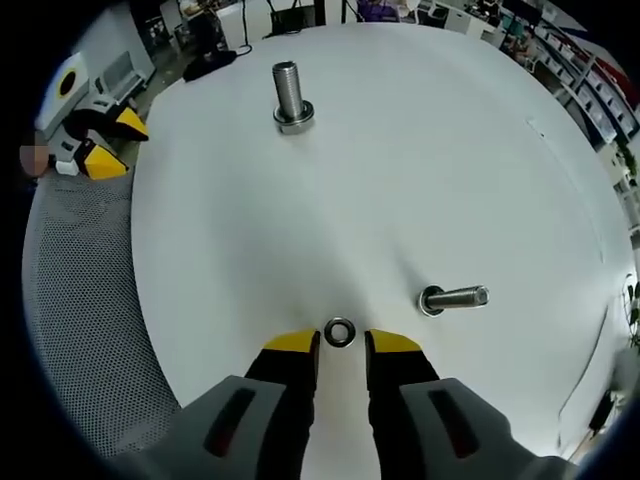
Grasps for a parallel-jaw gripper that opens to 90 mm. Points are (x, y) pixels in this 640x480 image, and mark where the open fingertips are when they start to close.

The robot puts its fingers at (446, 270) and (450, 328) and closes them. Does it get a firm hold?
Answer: Yes

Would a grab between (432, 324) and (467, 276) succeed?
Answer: Yes

